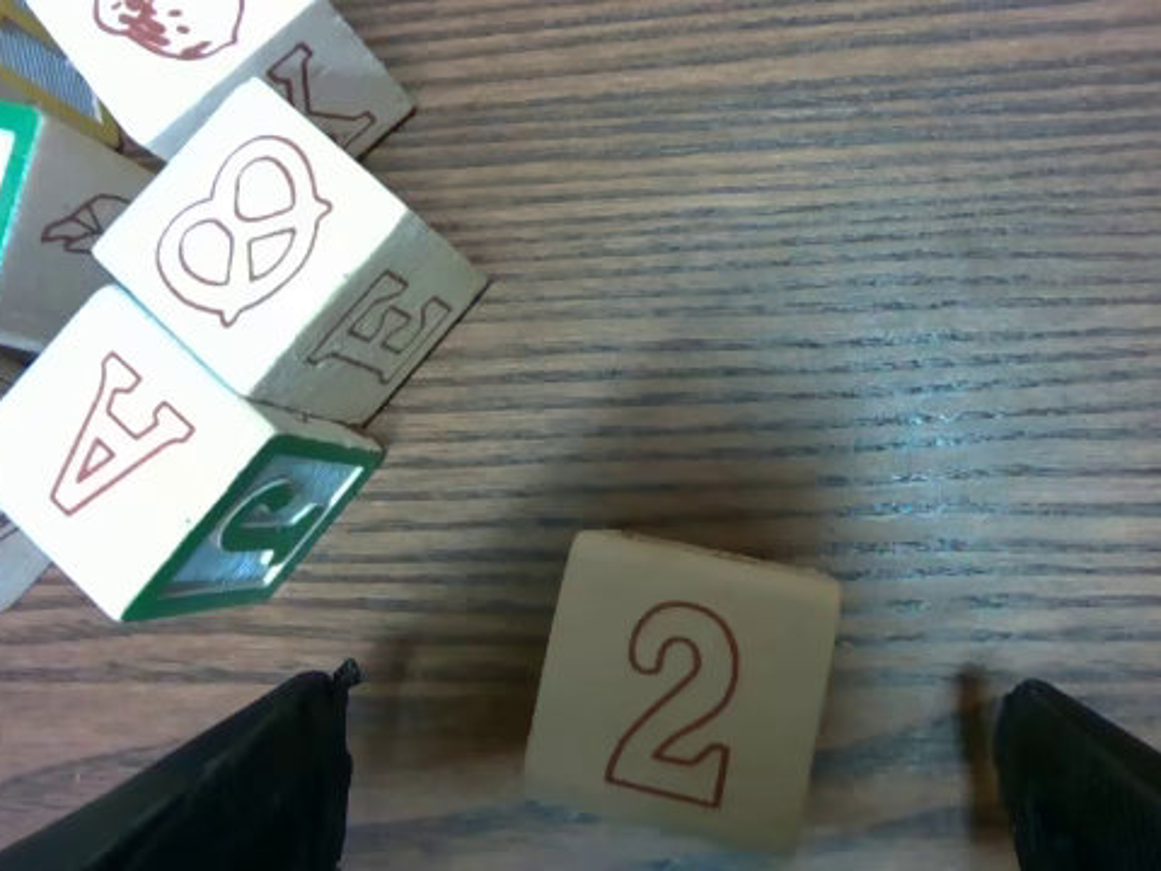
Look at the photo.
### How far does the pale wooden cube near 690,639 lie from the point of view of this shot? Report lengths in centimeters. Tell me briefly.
The camera is separated from the pale wooden cube near 690,639 by 8.4 cm.

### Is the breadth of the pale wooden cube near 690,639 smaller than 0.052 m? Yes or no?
yes

